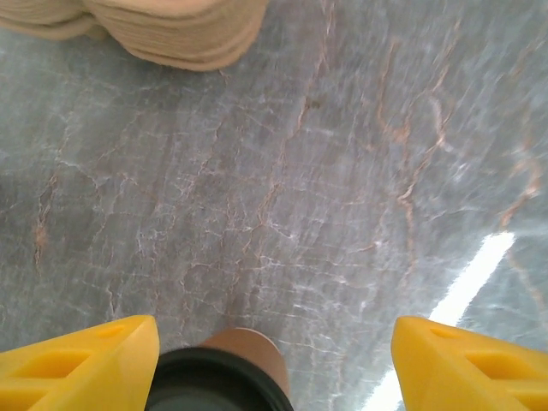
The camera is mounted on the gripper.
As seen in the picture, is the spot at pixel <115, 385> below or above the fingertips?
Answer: Below.
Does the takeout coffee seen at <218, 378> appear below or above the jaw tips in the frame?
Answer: Below.
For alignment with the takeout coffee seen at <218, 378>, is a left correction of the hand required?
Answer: Yes.
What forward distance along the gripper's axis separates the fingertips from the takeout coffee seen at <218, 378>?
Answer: 2.7 cm.
